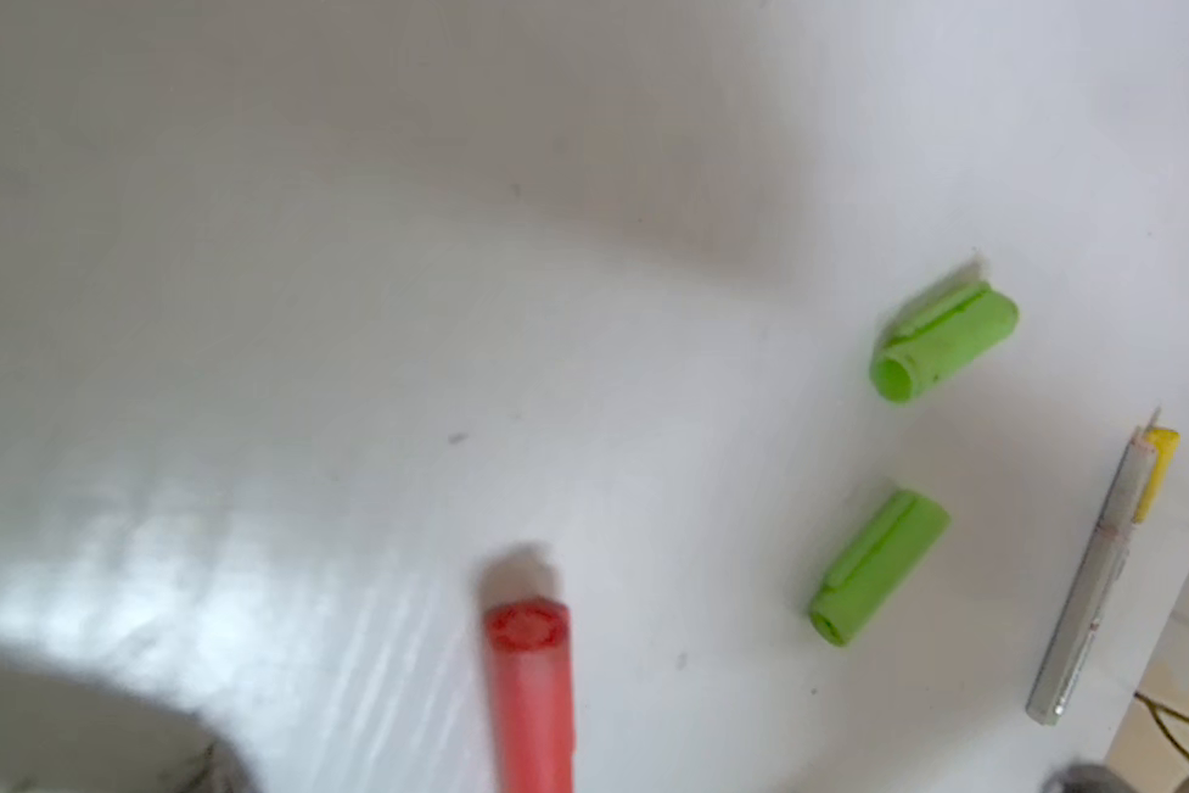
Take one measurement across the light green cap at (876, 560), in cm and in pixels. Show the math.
Actual size ≈ 4.0 cm
Opposite edges: (817, 631), (929, 499)
Apparent size = √((929 − 817)² + (631 − 499)²) = 173 px
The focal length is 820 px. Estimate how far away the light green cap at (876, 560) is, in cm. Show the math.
Depth = focal length × actual size ÷ apparent size = 820 × 4.0 ÷ 173 = 19.0 cm
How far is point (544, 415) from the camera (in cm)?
10.8
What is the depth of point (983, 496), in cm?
23.8
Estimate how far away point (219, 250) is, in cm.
7.4
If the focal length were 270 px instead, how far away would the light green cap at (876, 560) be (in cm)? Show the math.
Depth = focal length × actual size ÷ apparent size = 270 × 4.0 ÷ 173 = 6.2 cm
